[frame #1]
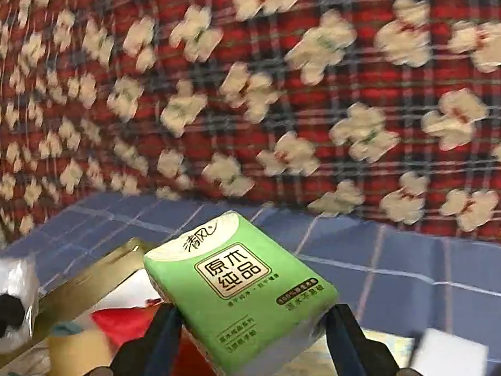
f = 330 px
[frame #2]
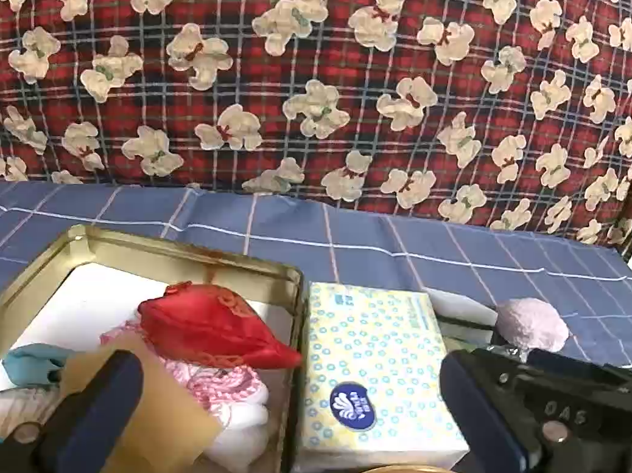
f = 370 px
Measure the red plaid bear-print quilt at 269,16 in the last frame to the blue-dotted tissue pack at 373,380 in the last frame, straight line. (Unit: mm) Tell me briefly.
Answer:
Estimated: 349 mm.
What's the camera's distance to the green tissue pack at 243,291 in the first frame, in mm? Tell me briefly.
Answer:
113 mm, roughly.
